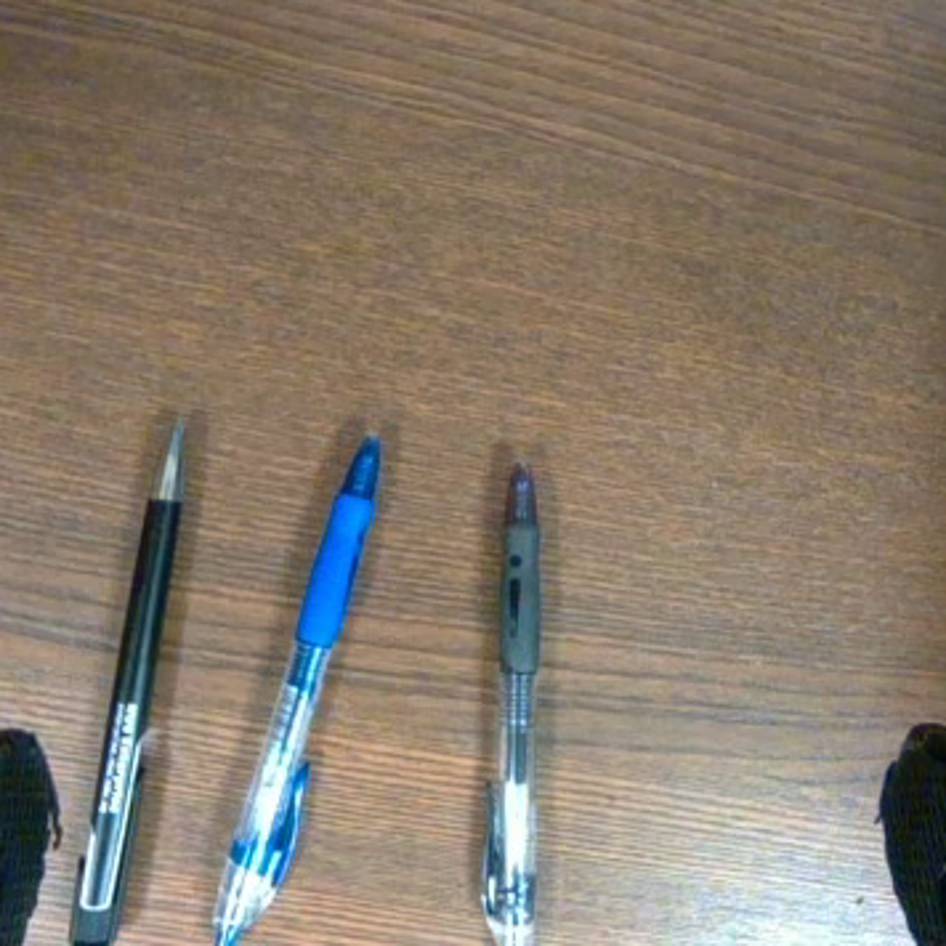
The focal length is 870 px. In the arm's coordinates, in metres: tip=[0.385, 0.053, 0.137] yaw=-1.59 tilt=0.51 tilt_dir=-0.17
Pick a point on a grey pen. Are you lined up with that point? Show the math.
Grey pen: pixel (508, 867)
Where the gripper would land: (437, 615)
Gap right in the image: about 0.020 m
Gap up in the image: about -0.067 m
Image right, in the arm's axes = (cos(yaw), sin(yaw)) = (cos(-1.59), sin(-1.59)) = (-0.019, -1.000)
Image up, in the arm's axes = (-sin(yaw), cos(yaw)) = (1.000, -0.019)
Move = gap right * image right + gap up * image up = 0.020 * (-0.019, -1.000) + (-0.067) * (1.000, -0.019) = (-0.067, -0.019) m
Target = tip + move = (0.385, 0.053) + (-0.067, -0.019) = (0.318, 0.034) m
Length of the move = sqrt((-0.067)^2 + (-0.019)^2) = 0.070 m
Lined up (within 0.02 m)? 0.070 >= 0.02, so no
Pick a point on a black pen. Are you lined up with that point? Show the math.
Black pen: pixel (99, 891)
Where the gripper would land: (437, 615)
Gap right in the image: about -0.087 m
Gap up in the image: about -0.069 m
Image right, in the arm's axes = (cos(yaw), sin(yaw)) = (cos(-1.59), sin(-1.59)) = (-0.019, -1.000)
Image up, in the arm's axes = (-sin(yaw), cos(yaw)) = (1.000, -0.019)
Move = gap right * image right + gap up * image up = -0.087 * (-0.019, -1.000) + (-0.069) * (1.000, -0.019) = (-0.067, 0.088) m
Target = tip + move = (0.385, 0.053) + (-0.067, 0.088) = (0.318, 0.141) m
Length of the move = sqrt((-0.067)^2 + 0.088^2) = 0.111 m
Lined up (within 0.02 m)? 0.111 >= 0.02, so no
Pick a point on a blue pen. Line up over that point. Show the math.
Blue pen: pixel (264, 838)
Where the gripper would land: (437, 615)
Gap right in the image: about -0.045 m
Gap up in the image: about -0.057 m
Image right, in the arm's axes = (cos(yaw), sin(yaw)) = (cos(-1.59), sin(-1.59)) = (-0.019, -1.000)
Image up, in the arm's axes = (-sin(yaw), cos(yaw)) = (1.000, -0.019)
Move = gap right * image right + gap up * image up = -0.045 * (-0.019, -1.000) + (-0.057) * (1.000, -0.019) = (-0.056, 0.046) m
Target = tip + move = (0.385, 0.053) + (-0.056, 0.046) = (0.329, 0.099) m
Length of the move = sqrt((-0.056)^2 + 0.046^2) = 0.072 m
Lined up before moving (within 0.02 m)? 0.072 >= 0.02, so no
